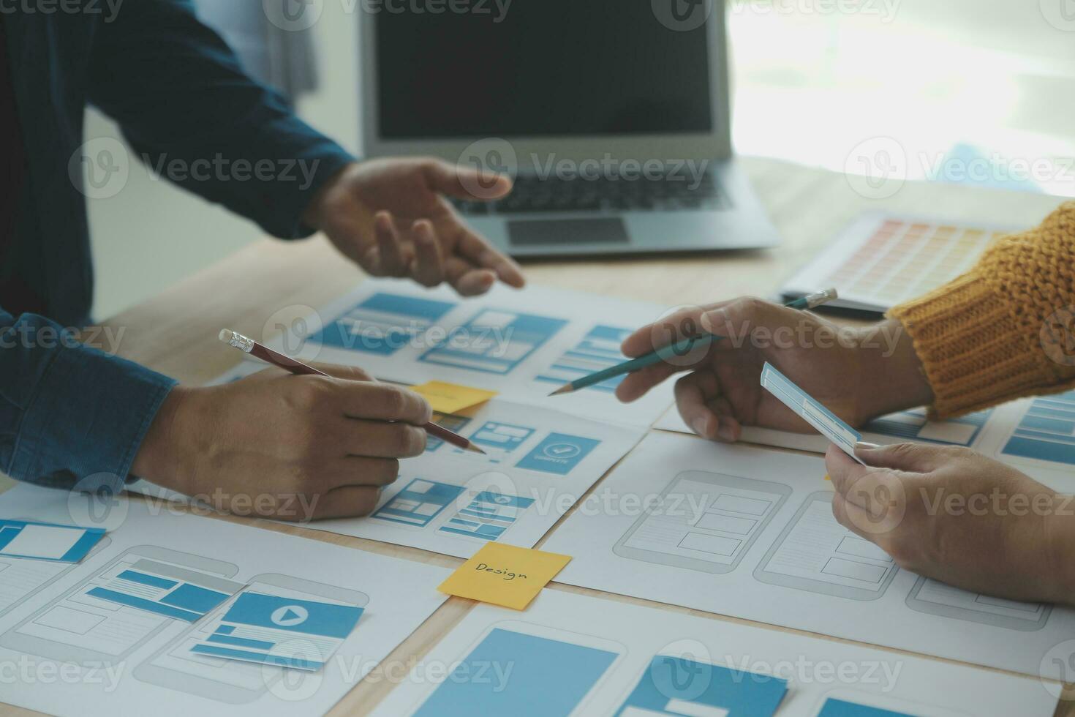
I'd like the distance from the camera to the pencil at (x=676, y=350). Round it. about 88 centimeters
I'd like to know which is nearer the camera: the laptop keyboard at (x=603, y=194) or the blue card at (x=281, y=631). the blue card
